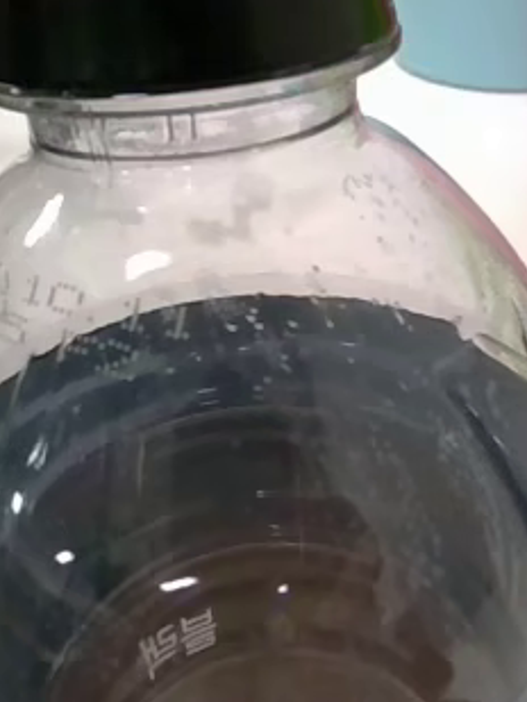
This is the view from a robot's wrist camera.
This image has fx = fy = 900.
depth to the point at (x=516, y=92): 20 inches
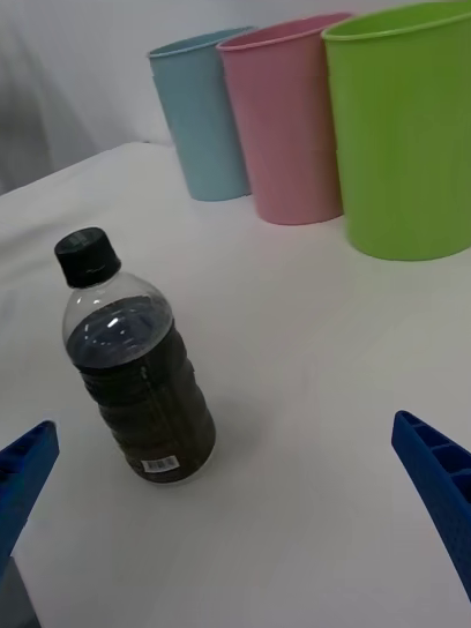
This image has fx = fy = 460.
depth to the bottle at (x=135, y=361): 10 inches
